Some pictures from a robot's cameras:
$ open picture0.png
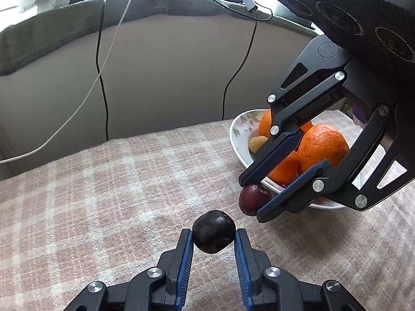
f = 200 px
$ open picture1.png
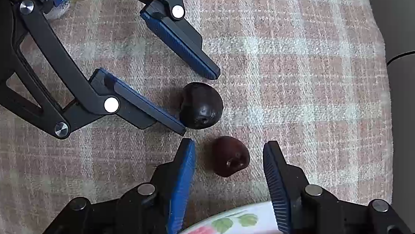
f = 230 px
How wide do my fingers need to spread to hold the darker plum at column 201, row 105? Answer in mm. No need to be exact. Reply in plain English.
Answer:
A gripper closing on the darker plum at column 201, row 105 needs an opening of about 24 millimeters.
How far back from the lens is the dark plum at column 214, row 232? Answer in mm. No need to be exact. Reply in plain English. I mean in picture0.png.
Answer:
The dark plum at column 214, row 232 has a depth from the camera of 113 millimeters.
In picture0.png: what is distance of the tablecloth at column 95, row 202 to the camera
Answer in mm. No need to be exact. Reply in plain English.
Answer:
In camera coordinates, the tablecloth at column 95, row 202 has a depth of 166 millimeters.
